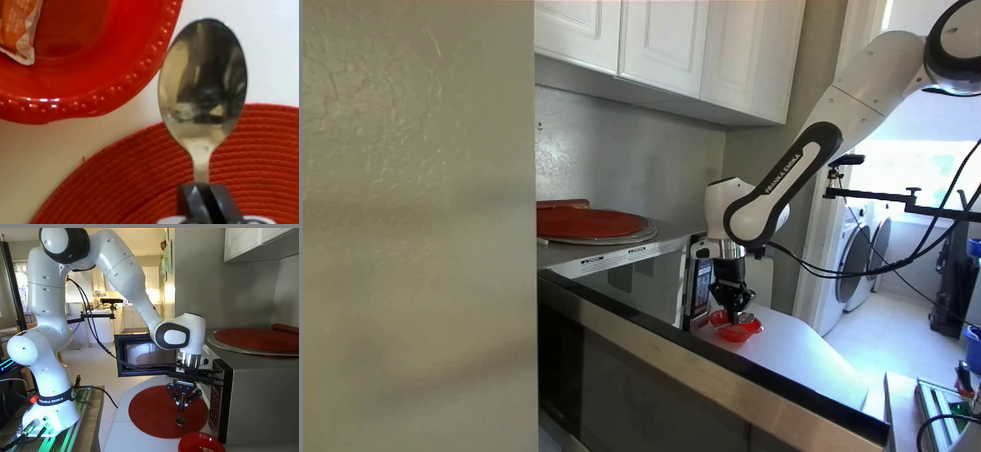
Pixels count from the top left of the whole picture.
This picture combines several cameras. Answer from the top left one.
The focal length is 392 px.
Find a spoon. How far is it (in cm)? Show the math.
Pixel: (202, 80)
Edges: (179, 144), (227, 26)
Apparent size = √((227 - 179)² + (144 - 26)²) = 127 px
Actual size ≈ 5.2 cm
Distance = focal length × actual size / apparent size = 392 × 5.2 / 127 = 16.1 cm
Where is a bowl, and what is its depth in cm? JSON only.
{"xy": [121, 37], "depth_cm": 23.5}
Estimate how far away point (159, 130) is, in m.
0.263
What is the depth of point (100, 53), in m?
0.243
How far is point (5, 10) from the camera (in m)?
0.225
